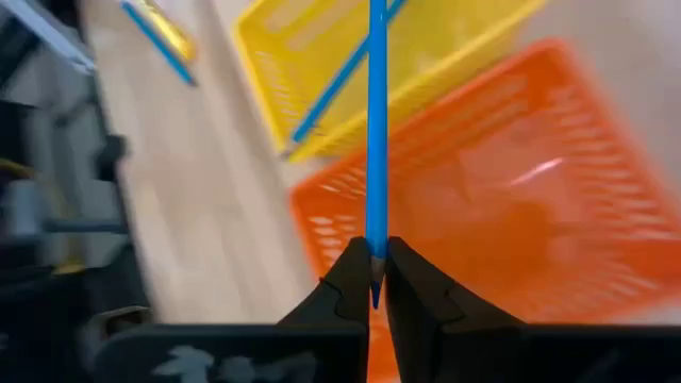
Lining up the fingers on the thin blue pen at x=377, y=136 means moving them 0.0 centimeters right and 3.4 centimeters up.
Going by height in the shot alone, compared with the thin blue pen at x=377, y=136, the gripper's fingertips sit lower.
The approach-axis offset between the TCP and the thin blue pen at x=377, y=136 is 1.1 centimeters.
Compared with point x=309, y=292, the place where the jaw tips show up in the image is higher.
